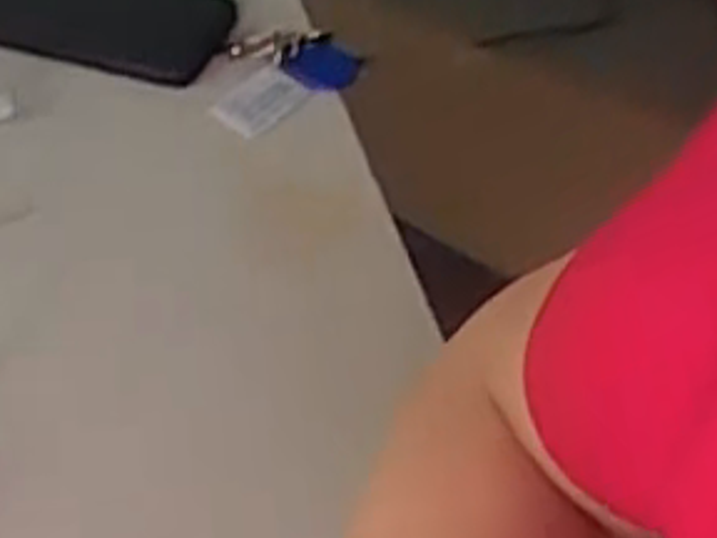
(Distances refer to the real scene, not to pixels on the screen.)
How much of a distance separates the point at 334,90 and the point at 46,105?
0.500ft

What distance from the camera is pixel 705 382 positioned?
342mm

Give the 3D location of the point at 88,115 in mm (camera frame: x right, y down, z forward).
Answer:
(-143, -81, 726)

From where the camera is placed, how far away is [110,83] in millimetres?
711

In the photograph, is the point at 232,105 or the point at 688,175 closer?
the point at 688,175

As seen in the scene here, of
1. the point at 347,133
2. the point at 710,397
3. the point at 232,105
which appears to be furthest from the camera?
the point at 347,133

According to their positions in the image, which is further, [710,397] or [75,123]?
[75,123]

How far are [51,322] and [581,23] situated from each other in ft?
5.68

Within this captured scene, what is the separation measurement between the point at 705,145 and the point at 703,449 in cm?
8.6

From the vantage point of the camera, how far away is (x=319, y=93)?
73.5 centimetres

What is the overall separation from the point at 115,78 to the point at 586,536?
37.8cm

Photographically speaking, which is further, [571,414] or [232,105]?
[232,105]

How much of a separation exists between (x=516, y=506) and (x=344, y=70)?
0.37m

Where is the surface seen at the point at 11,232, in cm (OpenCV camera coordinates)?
(-16.1, -1.7, 63.5)

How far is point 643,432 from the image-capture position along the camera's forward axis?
36.1cm

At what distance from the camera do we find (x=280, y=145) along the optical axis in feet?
2.43

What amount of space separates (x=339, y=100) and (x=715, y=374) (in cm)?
44.7

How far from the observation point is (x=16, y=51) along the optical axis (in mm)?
723

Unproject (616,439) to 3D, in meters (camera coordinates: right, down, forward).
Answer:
(0.069, 0.045, 0.371)

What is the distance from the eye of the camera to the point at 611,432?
0.37m

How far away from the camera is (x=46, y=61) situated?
2.351ft

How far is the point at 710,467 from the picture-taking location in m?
0.33

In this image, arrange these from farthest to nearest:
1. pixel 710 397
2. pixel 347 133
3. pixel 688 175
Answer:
pixel 347 133, pixel 688 175, pixel 710 397
